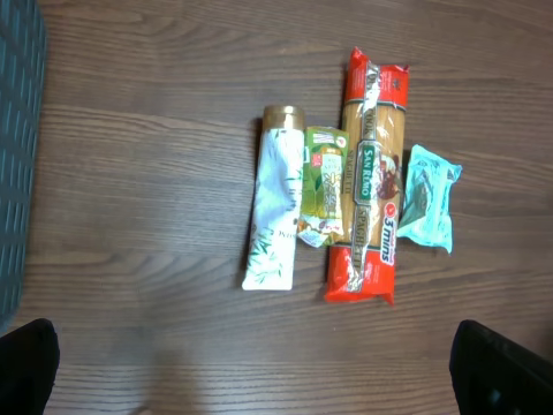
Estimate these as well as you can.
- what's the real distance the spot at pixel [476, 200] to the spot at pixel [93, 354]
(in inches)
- 21 inches or so.
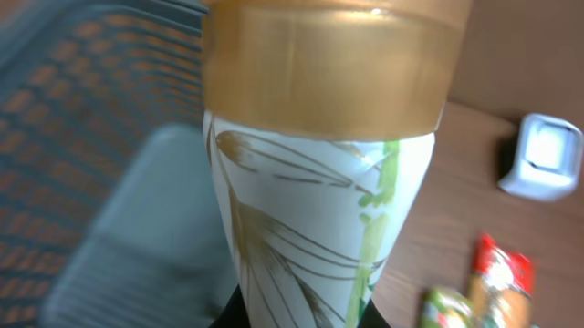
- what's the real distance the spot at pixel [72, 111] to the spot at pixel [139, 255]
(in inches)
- 9 inches or so.
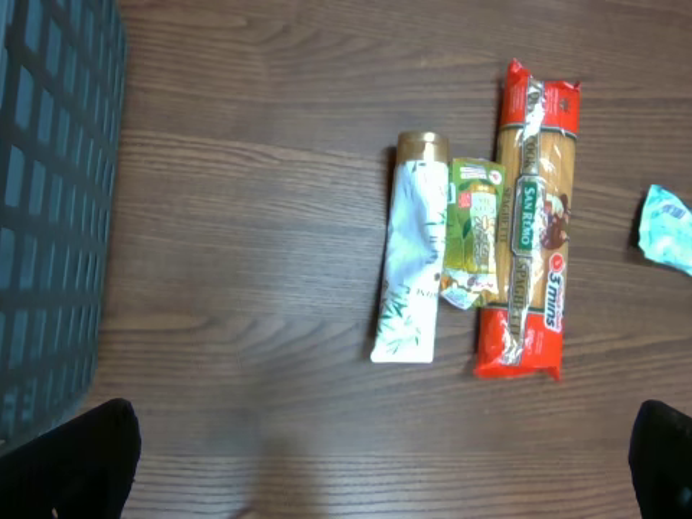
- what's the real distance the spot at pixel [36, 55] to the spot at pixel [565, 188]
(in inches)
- 17 inches or so.
